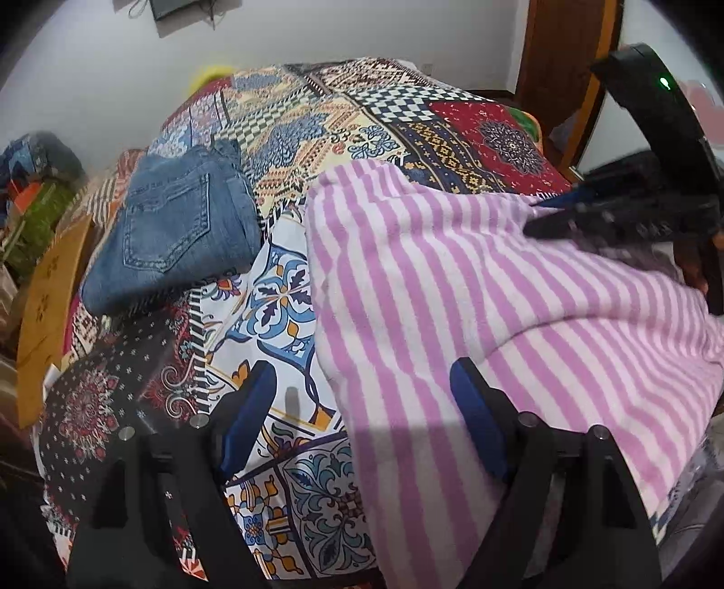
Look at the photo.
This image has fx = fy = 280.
### Tell me how far it is between point column 299, row 513 and point column 339, row 207. (Unit: m)
0.182

### Tell me how far it is between point column 379, row 143 and point column 347, row 205. (Unit: m)
0.141

### Tell me how far it is between point column 287, row 390 and point column 511, row 335. (Unit: m)
0.123

### Say the depth of point column 379, row 143. (Unit: m)
0.271

### Range to point column 278, row 476? (Unit: m)
0.119

### Let me know the depth of point column 287, row 390. (Unit: m)
0.143

### nearer the camera? point column 347, row 205 or point column 299, row 513
point column 299, row 513

### Depth estimate for point column 339, row 207, please. (Unit: m)
0.179

